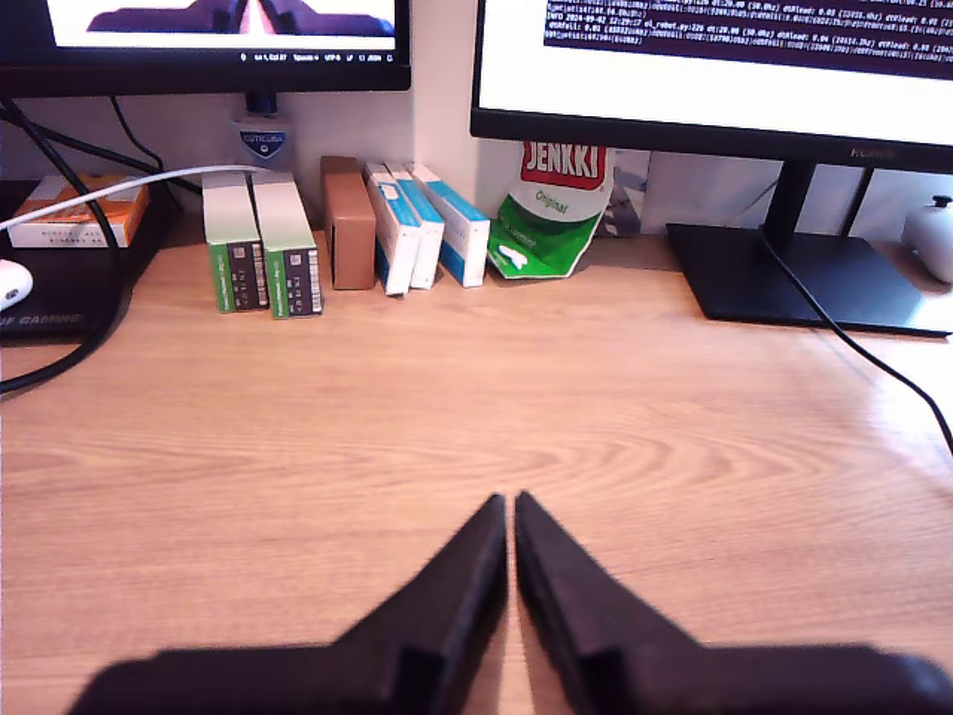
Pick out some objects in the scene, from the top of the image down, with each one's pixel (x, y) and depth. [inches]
black computer monitor: [48, 48], 15.5 in
black computer monitor: [801, 84], 17.8 in
black cable: [48, 133], 19.1 in
green candy bag: [562, 192], 22.9 in
brown box: [349, 212], 18.5 in
blue and white box: [398, 225], 18.4 in
orange and white box: [75, 227], 17.6 in
blue and white box: [466, 233], 19.5 in
green and white box: [233, 237], 16.7 in
green and white box: [291, 250], 16.5 in
blue and white box: [423, 276], 19.4 in
white computer mouse: [15, 279], 15.5 in

